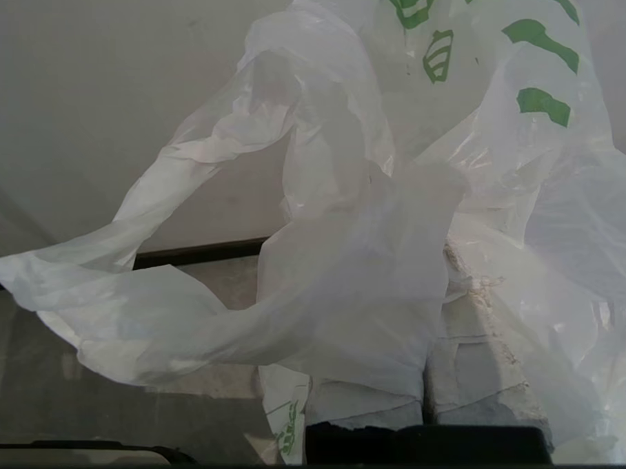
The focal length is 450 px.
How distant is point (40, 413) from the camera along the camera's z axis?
0.76 metres

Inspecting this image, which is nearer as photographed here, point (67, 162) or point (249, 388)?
point (67, 162)

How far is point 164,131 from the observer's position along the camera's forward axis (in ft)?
1.86

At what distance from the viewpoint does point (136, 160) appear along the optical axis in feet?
2.00

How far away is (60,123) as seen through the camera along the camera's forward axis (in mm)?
540

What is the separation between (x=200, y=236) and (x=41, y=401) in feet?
1.19

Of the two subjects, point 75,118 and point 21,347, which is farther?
point 21,347

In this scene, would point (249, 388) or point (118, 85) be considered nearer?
point (118, 85)

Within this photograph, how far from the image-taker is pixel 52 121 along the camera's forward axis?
538mm

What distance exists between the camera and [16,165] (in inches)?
23.48

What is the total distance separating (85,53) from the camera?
1.517ft

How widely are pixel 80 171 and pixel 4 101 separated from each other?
0.412ft

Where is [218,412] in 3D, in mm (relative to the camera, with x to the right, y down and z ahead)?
(-147, 280, 718)

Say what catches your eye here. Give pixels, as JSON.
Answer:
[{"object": "trash bag", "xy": [360, 253]}]

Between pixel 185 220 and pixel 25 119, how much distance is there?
0.874 ft

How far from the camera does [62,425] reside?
0.74 meters

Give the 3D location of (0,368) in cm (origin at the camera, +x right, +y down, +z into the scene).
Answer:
(-52.0, 22.6, 80.4)

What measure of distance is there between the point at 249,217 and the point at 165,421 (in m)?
0.35
